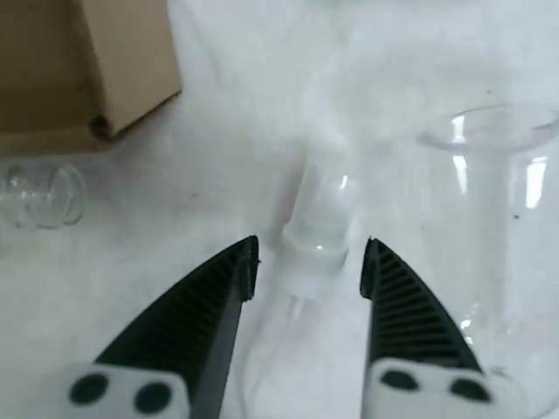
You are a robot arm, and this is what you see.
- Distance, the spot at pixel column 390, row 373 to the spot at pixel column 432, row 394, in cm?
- 0.8cm
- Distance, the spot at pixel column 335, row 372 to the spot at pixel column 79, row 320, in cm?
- 10.7cm
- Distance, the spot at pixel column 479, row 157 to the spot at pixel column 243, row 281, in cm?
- 8.4cm
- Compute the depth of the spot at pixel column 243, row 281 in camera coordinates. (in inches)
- Looks like 4.8in.
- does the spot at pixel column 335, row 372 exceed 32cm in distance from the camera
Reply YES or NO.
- NO
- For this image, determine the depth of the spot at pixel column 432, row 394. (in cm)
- It's about 7.3cm away.
